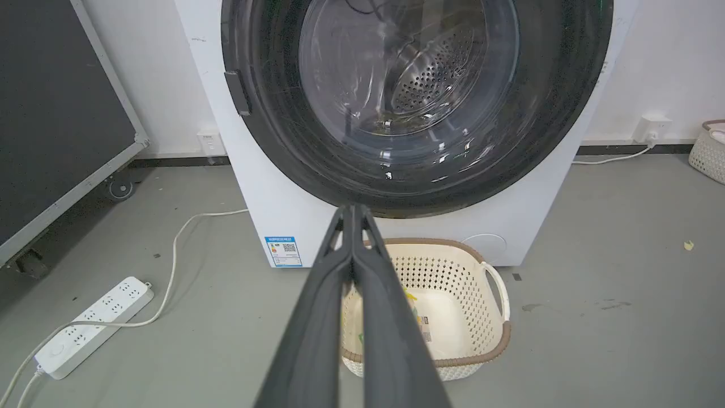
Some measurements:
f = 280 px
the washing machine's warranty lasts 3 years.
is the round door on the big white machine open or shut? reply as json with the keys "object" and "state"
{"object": "round door", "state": "shut"}
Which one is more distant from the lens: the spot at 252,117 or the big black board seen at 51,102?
The big black board seen at 51,102
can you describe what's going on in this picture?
a gripper is pointing towards a white front-loading washing machine with a big dark round door, and a cream basket with a brown rim sits on the floor in front of it. a white power strip with a cable lies off to the left, near a dark panel on wheels. part of another basket shows at the right edge, by the wall.
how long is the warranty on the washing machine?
the washing machine's warranty lasts 3 years.
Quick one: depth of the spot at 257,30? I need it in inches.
About 14.0 inches
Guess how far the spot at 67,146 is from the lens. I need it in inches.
About 31.1 inches
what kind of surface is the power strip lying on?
it's lying on a smooth grey floor.
